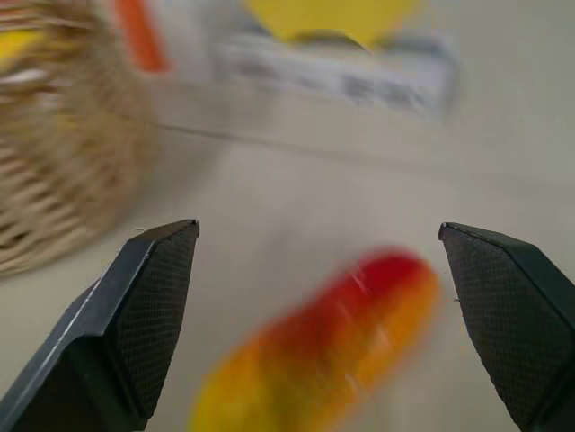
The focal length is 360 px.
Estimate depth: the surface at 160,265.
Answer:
Depth: 73 millimetres.
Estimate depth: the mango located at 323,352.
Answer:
Depth: 127 millimetres.
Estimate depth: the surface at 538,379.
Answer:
Depth: 63 millimetres.
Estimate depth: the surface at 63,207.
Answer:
Depth: 178 millimetres.
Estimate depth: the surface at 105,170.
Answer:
Depth: 195 millimetres.
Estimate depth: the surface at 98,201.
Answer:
Depth: 193 millimetres.
